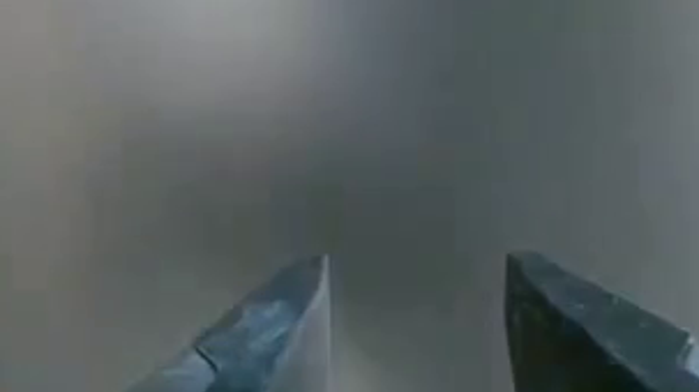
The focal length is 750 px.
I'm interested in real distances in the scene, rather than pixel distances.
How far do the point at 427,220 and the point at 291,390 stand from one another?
4.88 inches

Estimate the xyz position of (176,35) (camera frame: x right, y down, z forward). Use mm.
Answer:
(-43, -40, 183)

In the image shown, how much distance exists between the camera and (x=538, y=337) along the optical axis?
0.092m

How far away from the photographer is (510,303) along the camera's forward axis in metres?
0.103

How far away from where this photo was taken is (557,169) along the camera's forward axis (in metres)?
0.198

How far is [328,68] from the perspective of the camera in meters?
0.189

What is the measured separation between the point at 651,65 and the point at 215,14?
116 millimetres

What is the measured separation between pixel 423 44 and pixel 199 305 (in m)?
0.087

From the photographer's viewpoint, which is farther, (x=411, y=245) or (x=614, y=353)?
(x=411, y=245)

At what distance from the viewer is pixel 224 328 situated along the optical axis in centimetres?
7.9

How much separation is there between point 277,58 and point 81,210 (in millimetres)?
61

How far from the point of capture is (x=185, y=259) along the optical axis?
0.188 m

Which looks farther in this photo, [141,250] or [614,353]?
[141,250]

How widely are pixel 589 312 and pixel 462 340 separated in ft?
0.388

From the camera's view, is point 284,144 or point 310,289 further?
point 284,144

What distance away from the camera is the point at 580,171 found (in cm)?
19.9

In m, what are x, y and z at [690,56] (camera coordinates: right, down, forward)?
(0.093, -0.038, 0.200)

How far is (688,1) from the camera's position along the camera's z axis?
19.9 centimetres

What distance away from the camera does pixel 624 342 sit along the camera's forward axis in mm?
76

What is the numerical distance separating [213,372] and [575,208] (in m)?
0.150

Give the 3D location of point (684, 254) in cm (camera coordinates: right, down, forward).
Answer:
(9.2, 1.6, 20.5)
